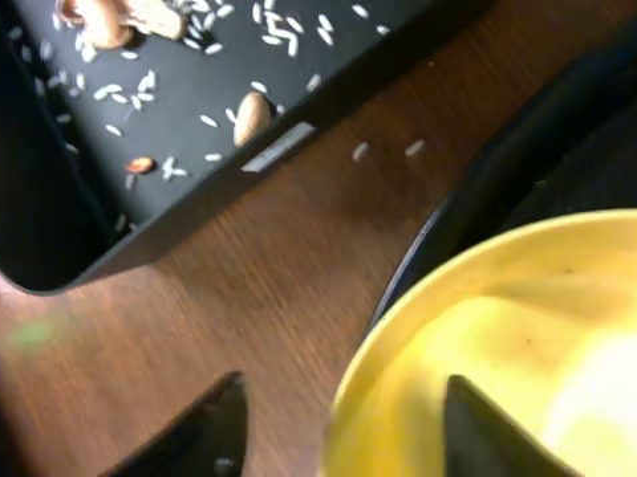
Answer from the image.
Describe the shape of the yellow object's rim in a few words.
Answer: Smoothly curved, rounded
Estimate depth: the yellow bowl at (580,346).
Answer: From the viewpoint of this photo, the yellow bowl at (580,346) is 11.4 centimetres away.
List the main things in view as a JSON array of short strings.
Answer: ["black tray", "white grains", "nuts or shell pieces", "yellow bowl", "black round object", "brown wooden table", "gripper fingers"]
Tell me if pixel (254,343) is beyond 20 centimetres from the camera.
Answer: No
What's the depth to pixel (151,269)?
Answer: In this image, the depth of pixel (151,269) is roughly 16.7 centimetres.
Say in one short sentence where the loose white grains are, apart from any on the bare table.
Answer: Most of the white grains are scattered in the black tray.
